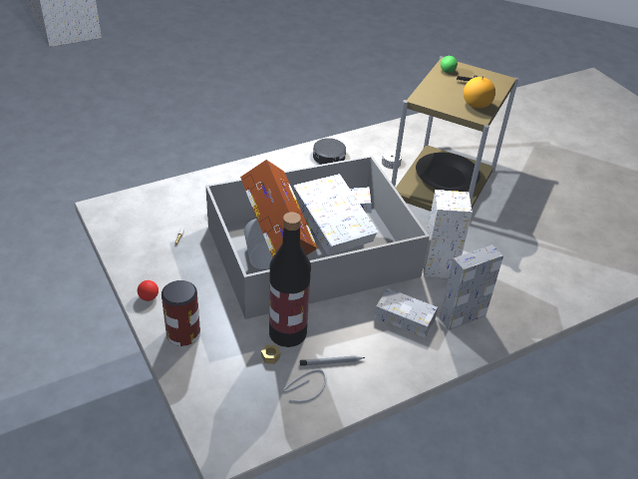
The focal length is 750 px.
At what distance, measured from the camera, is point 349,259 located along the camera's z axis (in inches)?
59.55

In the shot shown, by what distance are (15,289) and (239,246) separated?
4.021ft

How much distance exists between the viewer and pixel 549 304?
159.1cm

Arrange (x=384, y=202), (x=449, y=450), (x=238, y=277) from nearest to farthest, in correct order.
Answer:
1. (x=238, y=277)
2. (x=384, y=202)
3. (x=449, y=450)

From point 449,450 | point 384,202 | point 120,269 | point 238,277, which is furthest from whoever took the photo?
point 449,450

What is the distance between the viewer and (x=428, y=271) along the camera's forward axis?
1.625 m

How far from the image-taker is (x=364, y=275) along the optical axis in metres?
1.562

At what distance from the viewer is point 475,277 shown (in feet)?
4.733

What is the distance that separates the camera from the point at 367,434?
7.171 feet

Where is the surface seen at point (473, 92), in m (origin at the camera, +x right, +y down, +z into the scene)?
(0.333, -0.318, 1.608)

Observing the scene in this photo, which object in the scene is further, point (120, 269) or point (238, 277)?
point (120, 269)

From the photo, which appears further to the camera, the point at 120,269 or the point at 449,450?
the point at 449,450

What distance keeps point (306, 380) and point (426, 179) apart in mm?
677

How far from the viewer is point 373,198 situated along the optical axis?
70.48 inches

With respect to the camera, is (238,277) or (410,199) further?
(410,199)

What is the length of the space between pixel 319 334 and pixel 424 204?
484mm

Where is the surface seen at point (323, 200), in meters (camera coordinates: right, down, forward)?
(0.010, -0.084, 1.585)

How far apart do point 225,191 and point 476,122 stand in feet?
1.866

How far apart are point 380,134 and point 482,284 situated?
0.703m

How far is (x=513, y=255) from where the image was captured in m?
1.701

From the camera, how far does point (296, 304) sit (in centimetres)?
139.1

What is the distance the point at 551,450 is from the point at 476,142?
93.0 centimetres

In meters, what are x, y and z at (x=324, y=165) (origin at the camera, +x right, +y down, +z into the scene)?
(0.013, -0.171, 1.721)
